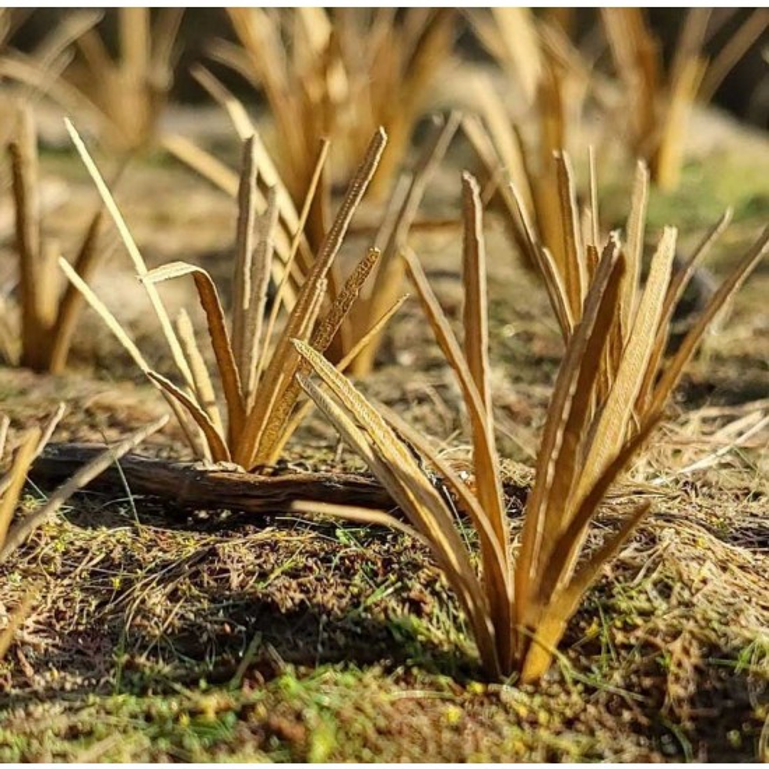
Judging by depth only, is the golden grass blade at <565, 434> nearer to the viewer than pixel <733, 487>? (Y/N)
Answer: Y
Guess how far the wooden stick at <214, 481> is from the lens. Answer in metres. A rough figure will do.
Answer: 0.18 m
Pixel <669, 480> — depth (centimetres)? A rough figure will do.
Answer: 19 cm
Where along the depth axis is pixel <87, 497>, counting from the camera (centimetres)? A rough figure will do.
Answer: 19 cm
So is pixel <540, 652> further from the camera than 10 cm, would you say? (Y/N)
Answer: Y
